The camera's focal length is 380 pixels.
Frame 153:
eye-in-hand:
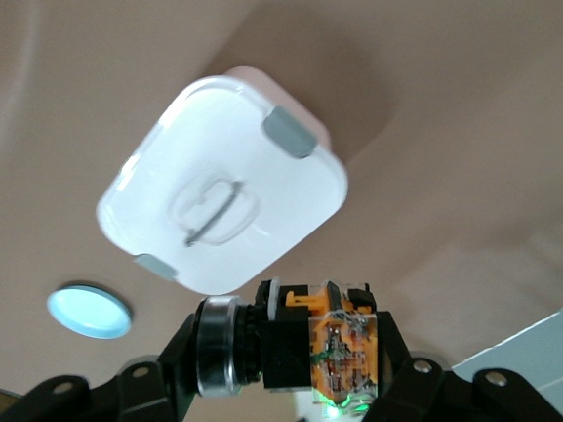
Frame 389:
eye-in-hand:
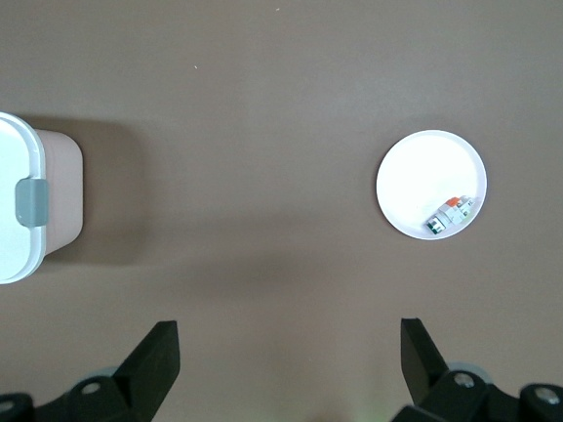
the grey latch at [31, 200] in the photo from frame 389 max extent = 66 mm
